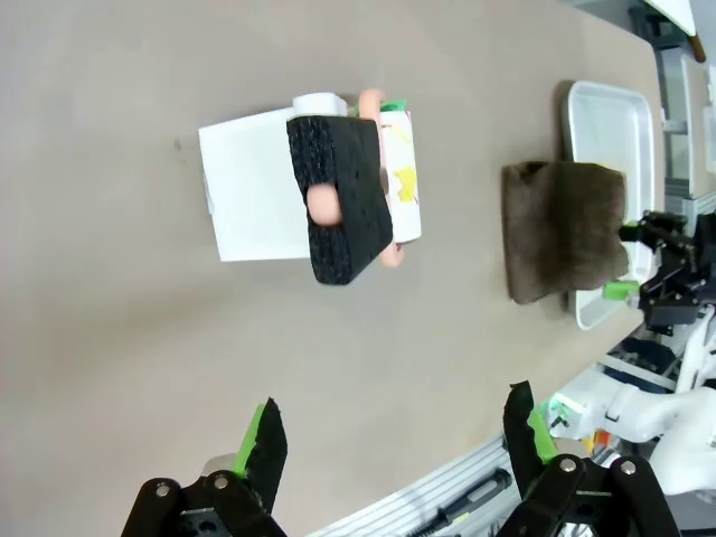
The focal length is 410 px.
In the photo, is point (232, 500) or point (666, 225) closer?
point (232, 500)

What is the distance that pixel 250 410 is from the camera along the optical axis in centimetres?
34.1

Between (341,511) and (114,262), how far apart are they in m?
0.364

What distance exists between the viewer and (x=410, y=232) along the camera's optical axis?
0.314 meters

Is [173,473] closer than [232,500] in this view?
No

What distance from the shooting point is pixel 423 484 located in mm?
696

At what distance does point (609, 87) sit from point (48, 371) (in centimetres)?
74.3

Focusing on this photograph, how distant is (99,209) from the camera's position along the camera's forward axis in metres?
0.251

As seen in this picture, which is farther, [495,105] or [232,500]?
[495,105]

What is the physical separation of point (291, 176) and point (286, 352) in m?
0.162

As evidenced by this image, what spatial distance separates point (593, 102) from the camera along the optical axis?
1.613 ft

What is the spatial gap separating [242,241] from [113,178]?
0.109m

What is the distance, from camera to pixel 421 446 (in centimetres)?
45.8

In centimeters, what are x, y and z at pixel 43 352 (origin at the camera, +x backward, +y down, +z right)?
(-24.5, 6.1, -24.5)

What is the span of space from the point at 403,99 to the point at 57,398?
400 mm

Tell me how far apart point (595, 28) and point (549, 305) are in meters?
0.447

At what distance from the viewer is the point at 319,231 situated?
0.185 m

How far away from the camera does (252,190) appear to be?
0.272m

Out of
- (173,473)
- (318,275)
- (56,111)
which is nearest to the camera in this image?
(318,275)

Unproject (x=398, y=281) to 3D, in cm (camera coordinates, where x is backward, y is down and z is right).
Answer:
(-38.9, 0.6, 3.9)

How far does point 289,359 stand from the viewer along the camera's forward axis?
1.149 feet

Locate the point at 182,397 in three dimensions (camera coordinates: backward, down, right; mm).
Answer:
(-309, 103, -147)

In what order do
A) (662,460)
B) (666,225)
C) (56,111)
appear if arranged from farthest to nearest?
(662,460) → (666,225) → (56,111)
